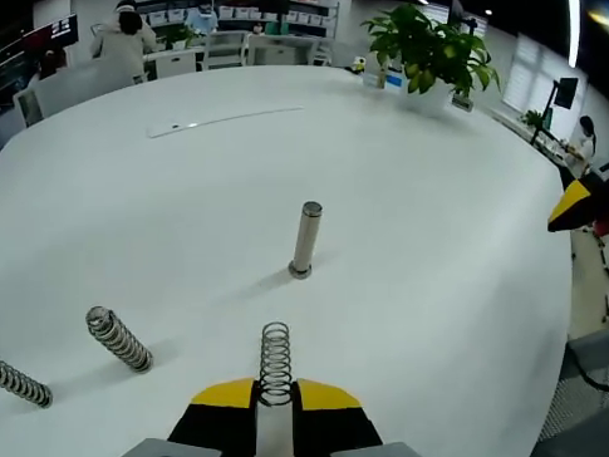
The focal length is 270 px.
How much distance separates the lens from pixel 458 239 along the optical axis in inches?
9.89

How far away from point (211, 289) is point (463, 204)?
0.323 metres

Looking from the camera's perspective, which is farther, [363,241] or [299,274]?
[363,241]

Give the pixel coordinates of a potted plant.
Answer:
(431,52)

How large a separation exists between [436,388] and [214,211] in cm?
22.4

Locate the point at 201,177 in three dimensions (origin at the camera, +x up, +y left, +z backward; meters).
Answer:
(0.057, 0.108, -0.265)

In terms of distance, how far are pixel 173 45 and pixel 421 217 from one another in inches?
139.63

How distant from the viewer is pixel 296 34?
15.792 ft

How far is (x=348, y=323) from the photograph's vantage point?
16.4 cm

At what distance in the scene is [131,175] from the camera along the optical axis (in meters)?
0.260

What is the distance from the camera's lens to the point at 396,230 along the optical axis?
0.794 ft

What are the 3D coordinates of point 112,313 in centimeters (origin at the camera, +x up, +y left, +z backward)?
(-3.5, 8.3, -8.9)

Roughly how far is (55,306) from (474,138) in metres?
0.917

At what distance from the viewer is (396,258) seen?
21.5cm

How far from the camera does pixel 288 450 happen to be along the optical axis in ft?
0.328

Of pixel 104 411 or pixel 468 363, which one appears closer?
pixel 104 411

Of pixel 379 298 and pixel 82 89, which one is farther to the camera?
pixel 82 89

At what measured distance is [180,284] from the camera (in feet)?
0.544
